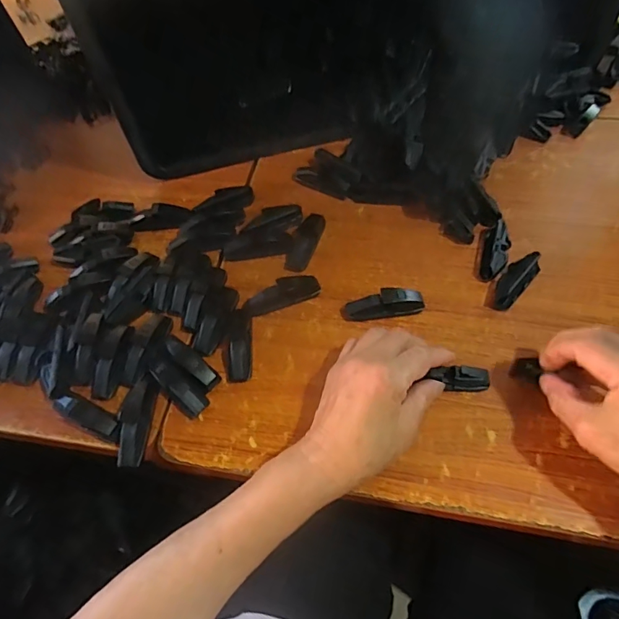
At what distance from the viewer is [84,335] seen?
42.4 cm

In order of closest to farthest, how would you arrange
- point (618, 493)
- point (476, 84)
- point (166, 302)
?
point (618, 493)
point (166, 302)
point (476, 84)

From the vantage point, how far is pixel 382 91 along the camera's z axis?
0.581 metres

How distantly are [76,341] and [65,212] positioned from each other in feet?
0.692

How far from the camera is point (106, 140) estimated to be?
0.646m

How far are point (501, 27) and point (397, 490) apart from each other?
56.7 cm

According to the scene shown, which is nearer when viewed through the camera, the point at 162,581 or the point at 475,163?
the point at 162,581

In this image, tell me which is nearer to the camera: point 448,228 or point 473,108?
point 448,228

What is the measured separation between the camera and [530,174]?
52.8cm

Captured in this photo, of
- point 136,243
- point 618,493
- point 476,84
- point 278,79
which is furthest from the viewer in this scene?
point 278,79

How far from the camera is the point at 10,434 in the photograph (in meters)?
0.399

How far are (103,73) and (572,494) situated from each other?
22.59 inches

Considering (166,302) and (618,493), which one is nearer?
(618,493)

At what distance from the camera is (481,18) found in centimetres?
57.4

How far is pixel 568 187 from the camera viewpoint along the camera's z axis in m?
0.515

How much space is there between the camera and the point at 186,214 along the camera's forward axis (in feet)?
1.681

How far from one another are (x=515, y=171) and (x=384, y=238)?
0.615 feet

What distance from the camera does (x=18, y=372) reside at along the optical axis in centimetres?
42.1

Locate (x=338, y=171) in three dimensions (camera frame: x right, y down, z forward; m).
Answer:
(0.034, -0.160, 0.523)

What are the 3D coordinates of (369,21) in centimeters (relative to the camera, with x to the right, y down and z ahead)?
(8.2, -39.2, 61.5)

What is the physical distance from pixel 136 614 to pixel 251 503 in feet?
0.319

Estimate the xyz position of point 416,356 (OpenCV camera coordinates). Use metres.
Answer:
(0.082, 0.036, 0.348)
